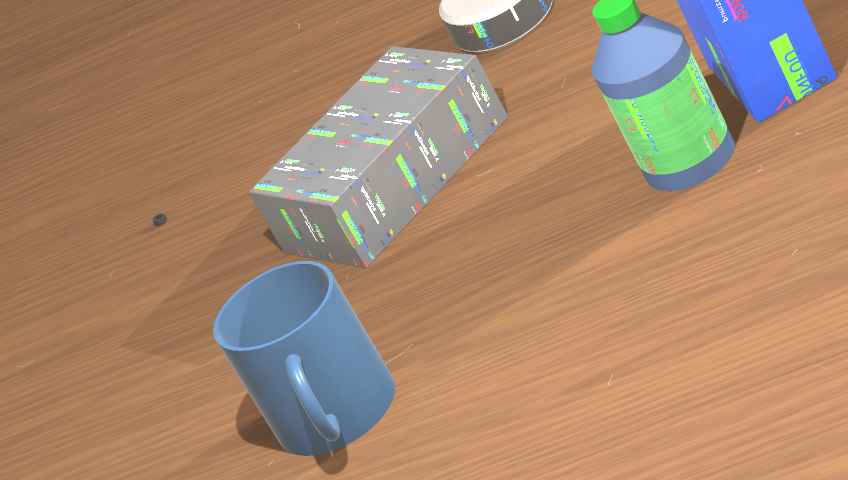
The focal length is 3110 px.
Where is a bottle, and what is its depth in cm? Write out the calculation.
Location: (659, 97)
Opposite edges: (611, 110), (698, 68)
Size in pixels = √((698 - 611)² + (110 - 68)²) = 97 px
Actual size ≈ 6.5 cm
Depth = focal length × actual size / size in pixels = 3110 × 6.5 / 97 = 208.4 cm
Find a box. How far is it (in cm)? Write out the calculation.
Location: (379, 155)
Opposite edges: (285, 252), (476, 57)
Size in pixels = √((476 - 285)² + (252 - 57)²) = 273 px
Actual size ≈ 20.1 cm
Depth = focal length × actual size / size in pixels = 3110 × 20.1 / 273 = 229.0 cm
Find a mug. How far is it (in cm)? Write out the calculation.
Location: (305, 358)
Opposite edges: (256, 277), (354, 440)
Size in pixels = √((354 - 256)² + (440 - 277)²) = 190 px
Actual size ≈ 13.1 cm
Depth = focal length × actual size / size in pixels = 3110 × 13.1 / 190 = 214.4 cm
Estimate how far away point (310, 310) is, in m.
2.11
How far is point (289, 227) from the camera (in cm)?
226.7
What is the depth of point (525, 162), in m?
2.25
